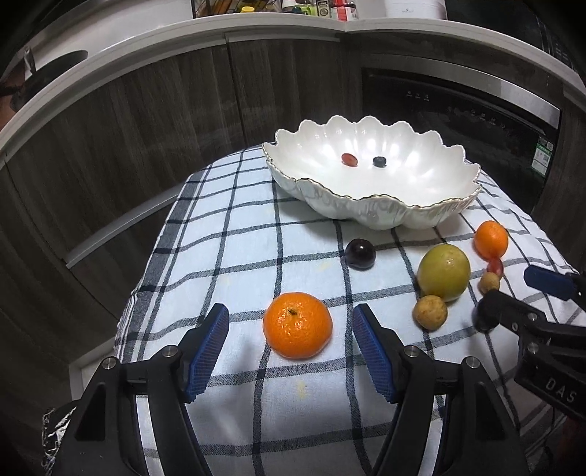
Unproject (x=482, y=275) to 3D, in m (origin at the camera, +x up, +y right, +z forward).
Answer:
(-0.026, 0.196, 0.166)

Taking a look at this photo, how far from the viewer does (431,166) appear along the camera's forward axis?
28.4 centimetres

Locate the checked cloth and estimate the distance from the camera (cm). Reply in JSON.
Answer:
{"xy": [238, 256], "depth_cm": 22.0}

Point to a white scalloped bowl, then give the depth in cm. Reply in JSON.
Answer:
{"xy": [421, 215], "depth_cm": 16.9}

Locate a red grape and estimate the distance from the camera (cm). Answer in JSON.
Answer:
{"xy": [350, 159], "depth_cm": 32.3}

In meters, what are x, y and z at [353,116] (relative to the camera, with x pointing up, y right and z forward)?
(0.448, 0.214, 0.639)

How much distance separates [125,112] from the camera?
305mm

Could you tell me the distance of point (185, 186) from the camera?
0.337m

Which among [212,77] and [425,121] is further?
[425,121]

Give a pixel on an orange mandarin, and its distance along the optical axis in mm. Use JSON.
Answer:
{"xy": [297, 324], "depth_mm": 130}

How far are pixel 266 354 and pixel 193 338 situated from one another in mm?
78

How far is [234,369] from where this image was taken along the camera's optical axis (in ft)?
0.454

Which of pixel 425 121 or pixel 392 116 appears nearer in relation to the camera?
pixel 425 121

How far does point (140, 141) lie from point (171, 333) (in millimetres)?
429

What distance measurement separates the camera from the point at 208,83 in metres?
0.374

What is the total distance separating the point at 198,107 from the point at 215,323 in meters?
0.493

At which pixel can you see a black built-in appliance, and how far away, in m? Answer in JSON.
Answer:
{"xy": [458, 121], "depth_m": 0.369}

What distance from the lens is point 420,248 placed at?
0.673 ft

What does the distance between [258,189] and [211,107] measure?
0.293 metres

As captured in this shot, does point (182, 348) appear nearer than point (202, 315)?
Yes

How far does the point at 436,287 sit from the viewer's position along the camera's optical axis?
0.144 metres

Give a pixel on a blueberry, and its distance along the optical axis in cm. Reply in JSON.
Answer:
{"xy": [378, 162], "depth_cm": 31.8}

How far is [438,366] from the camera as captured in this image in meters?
0.065
